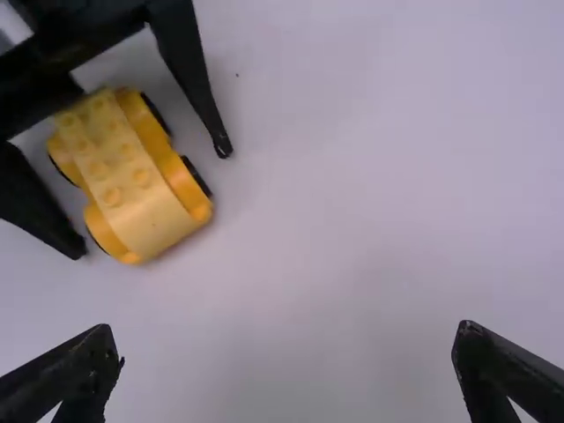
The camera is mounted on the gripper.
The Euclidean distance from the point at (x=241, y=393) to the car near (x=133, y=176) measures 118 mm.
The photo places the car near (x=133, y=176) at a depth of 162 mm.
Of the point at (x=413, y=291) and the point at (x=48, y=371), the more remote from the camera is the point at (x=413, y=291).
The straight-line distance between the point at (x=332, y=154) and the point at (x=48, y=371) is 167 mm.
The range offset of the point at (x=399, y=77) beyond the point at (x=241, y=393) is 43 mm.
